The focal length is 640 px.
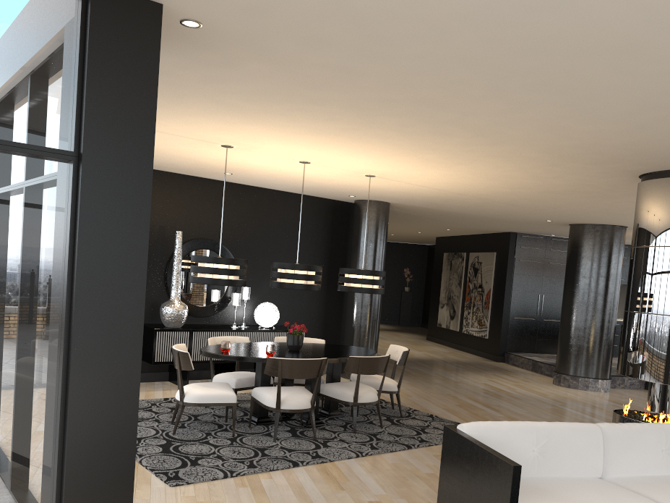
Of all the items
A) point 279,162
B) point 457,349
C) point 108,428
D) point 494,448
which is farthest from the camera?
point 457,349

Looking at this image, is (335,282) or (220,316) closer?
(220,316)

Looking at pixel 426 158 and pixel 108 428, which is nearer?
pixel 108 428

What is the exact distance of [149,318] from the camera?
825cm

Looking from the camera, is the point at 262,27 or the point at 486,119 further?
the point at 486,119

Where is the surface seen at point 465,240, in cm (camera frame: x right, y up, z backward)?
(311, 25, -1521)

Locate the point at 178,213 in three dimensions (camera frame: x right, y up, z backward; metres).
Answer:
(-2.05, 0.49, -8.47)

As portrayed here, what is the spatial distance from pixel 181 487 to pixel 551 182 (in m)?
4.73

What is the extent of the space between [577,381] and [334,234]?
15.4ft

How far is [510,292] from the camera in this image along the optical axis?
13.3 metres

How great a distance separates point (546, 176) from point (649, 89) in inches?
117

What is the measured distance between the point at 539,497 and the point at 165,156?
17.7ft

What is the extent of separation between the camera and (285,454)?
5400 mm

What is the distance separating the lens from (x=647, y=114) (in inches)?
156

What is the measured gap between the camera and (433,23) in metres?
2.86

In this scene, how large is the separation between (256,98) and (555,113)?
6.34ft

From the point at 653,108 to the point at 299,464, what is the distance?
364 centimetres

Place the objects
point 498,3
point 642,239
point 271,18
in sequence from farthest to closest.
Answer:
point 642,239 > point 271,18 > point 498,3

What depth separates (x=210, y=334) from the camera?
811cm

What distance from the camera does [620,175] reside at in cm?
601

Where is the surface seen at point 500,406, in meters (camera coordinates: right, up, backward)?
(2.23, -2.08, -8.41)

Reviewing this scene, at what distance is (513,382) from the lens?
417 inches

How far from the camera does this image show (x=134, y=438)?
285cm
